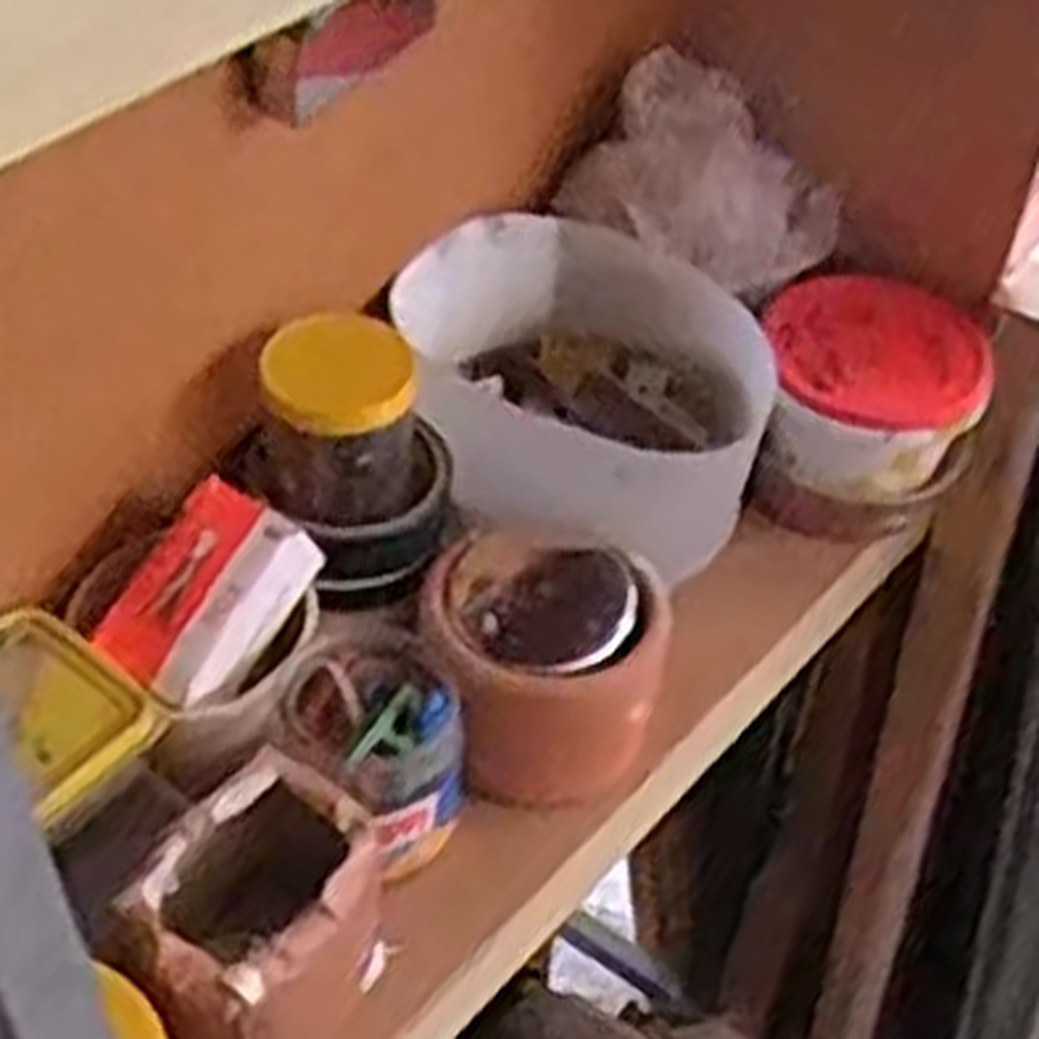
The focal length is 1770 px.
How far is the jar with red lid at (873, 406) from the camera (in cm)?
84.1
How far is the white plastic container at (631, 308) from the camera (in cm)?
79.3
